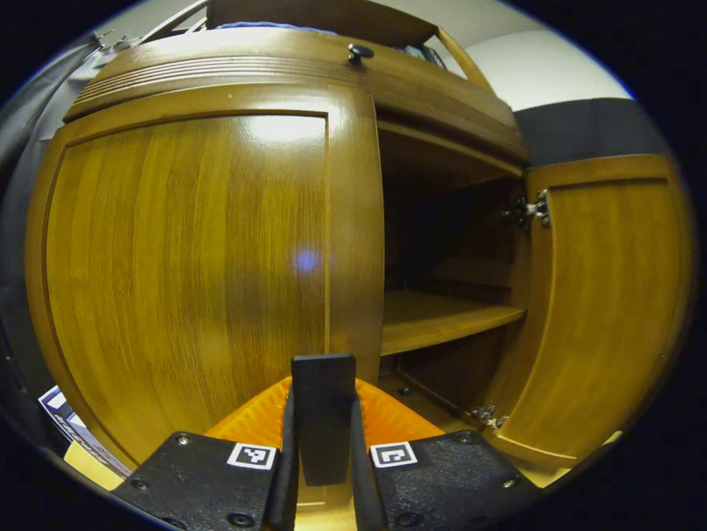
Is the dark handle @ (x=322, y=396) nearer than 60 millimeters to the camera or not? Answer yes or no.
no

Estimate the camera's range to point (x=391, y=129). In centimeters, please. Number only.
18.8

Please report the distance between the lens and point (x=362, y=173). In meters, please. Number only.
0.149

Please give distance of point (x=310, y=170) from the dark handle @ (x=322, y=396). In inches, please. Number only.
5.5

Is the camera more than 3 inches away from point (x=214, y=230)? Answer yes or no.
yes

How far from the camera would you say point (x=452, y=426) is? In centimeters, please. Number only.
36.1

